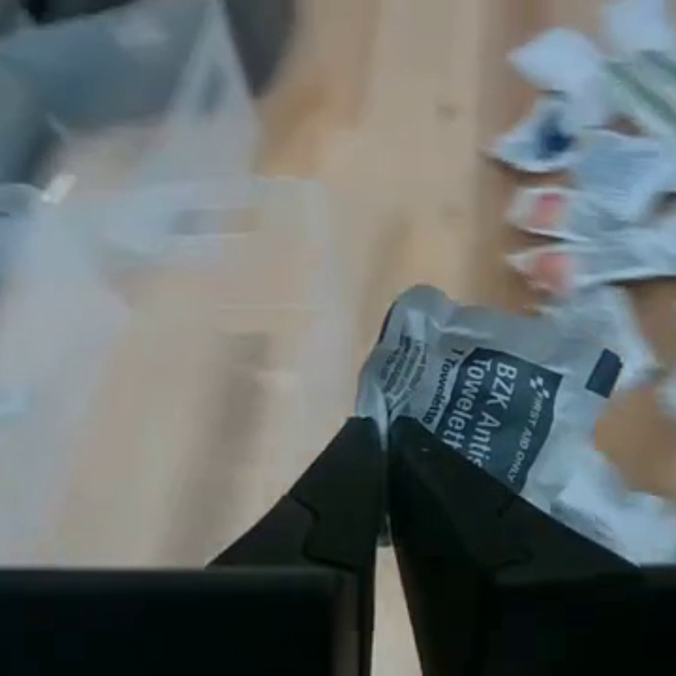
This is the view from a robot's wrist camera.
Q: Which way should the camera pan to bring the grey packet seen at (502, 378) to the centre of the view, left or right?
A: right
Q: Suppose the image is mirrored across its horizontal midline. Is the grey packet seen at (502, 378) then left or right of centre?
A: right
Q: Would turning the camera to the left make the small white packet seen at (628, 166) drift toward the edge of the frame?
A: yes
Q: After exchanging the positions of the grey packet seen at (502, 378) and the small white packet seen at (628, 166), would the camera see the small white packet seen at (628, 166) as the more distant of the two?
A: no
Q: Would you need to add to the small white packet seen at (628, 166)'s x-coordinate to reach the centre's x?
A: no
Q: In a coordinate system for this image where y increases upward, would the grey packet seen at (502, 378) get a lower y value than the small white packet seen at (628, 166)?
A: yes
